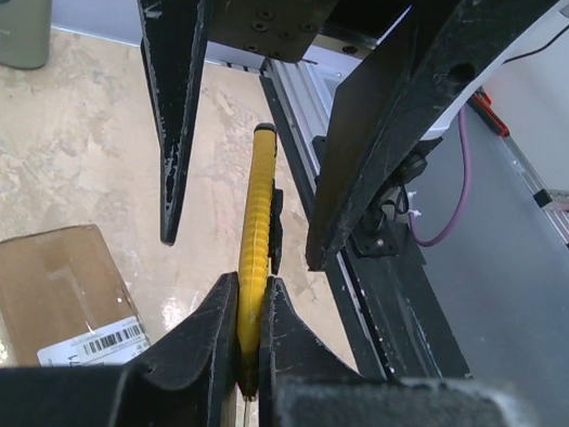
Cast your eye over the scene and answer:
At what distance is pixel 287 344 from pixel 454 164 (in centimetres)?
76.2

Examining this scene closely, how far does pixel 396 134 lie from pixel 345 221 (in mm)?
33

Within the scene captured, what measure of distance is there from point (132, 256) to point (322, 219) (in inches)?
11.61

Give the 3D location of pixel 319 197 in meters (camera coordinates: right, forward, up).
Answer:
(0.013, 0.158, 0.006)

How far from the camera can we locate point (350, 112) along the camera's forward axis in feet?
0.479

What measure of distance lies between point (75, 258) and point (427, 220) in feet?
1.619

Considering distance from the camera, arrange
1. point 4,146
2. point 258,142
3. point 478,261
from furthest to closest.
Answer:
point 478,261 → point 4,146 → point 258,142

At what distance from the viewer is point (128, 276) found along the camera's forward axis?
38.3cm

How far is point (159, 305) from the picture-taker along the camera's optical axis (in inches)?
14.99

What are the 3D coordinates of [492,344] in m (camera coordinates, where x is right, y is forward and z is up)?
(0.264, 0.538, -0.166)

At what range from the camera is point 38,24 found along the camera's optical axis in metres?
0.433

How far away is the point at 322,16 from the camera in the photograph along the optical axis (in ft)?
0.449

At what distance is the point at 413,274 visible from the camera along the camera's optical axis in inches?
21.56

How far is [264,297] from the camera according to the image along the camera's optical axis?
0.124 metres

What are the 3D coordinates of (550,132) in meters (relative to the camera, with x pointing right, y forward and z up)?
(1.331, 2.126, 0.405)

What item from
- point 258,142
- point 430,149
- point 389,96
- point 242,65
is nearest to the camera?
point 389,96

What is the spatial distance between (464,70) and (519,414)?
103 mm

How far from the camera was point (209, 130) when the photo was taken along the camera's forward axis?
21.46 inches

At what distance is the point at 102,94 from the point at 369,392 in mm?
534

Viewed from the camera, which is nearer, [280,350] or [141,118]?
[280,350]

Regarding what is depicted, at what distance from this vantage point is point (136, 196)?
17.18 inches

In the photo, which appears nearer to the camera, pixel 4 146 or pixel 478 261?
pixel 4 146

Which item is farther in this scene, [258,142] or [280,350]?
[258,142]
